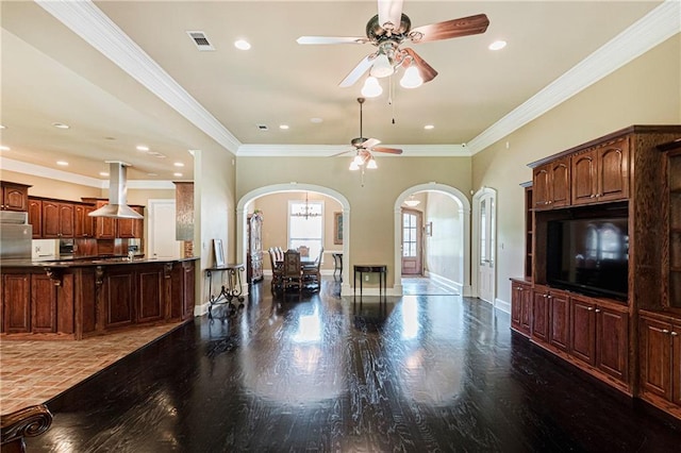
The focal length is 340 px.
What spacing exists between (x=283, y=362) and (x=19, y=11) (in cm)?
388

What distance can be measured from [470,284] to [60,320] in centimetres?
766

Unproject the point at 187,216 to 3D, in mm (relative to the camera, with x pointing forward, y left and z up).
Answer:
(8047, 3630, 240)

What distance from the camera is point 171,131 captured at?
501 centimetres

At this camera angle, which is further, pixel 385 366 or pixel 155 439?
pixel 385 366

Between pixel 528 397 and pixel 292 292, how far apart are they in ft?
20.0

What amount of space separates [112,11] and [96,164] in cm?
586

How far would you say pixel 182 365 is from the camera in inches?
148

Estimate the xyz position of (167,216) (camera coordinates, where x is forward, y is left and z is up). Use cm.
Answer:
(1057, 540, 32)

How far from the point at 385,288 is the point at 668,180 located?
18.8ft

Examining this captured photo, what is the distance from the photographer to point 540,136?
529 centimetres

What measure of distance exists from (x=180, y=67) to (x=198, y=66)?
0.24 m

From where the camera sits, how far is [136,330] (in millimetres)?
5055

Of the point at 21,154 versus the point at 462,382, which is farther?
the point at 21,154

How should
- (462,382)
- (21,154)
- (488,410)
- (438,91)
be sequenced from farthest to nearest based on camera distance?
(21,154) > (438,91) > (462,382) > (488,410)

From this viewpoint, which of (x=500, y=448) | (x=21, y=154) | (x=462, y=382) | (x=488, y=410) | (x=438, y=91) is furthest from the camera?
(x=21, y=154)

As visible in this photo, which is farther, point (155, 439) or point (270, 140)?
point (270, 140)

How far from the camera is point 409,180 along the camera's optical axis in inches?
317

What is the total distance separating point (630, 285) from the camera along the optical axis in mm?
3059

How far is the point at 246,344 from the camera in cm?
447

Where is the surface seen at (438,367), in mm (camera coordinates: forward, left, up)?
(3699, -1076, -1541)

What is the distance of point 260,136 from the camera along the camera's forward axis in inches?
285

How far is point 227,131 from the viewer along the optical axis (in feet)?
22.4
